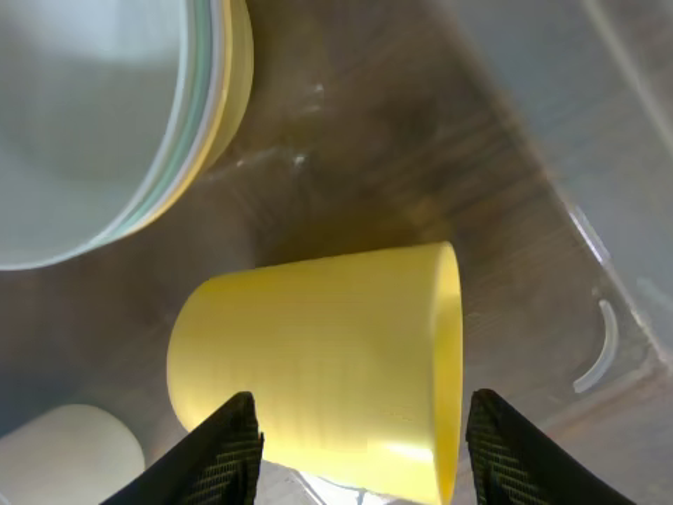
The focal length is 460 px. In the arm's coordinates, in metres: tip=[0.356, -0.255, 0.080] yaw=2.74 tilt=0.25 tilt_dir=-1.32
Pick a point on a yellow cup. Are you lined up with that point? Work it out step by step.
Yellow cup: at (318, 371)
Going straight down, the gripper lands at: (373, 385)
Offset right in the picture ≈ -0.014 m
Offset up in the picture ≈ 0.000 m
Picture right, in the arm's axes = (cos(yaw), sin(yaw)) = (cos(2.74), sin(2.74)) = (-0.920, 0.391)
Picture up, in the arm's axes = (-sin(yaw), cos(yaw)) = (-0.391, -0.920)
Move = offset right × picture right + offset up × picture up = -0.014 × (-0.920, 0.391) + 0.000 × (-0.391, -0.920) = (0.013, -0.005) m
New position = tip + move = (0.356, -0.255) + (0.013, -0.005) = (0.369, -0.260) m
Length of the move = √(0.013² + (-0.005)²) = 0.014 m
Lined up (within 0.02 m)? 0.014 < 0.02, so yes
